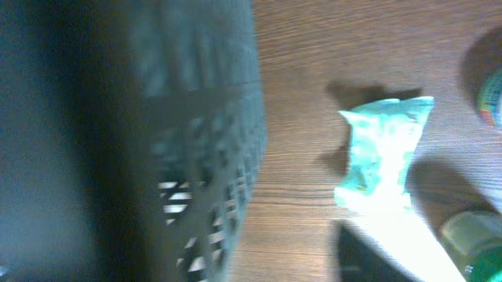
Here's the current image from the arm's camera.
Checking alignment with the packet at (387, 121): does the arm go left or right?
right
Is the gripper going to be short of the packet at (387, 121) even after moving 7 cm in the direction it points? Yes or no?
yes
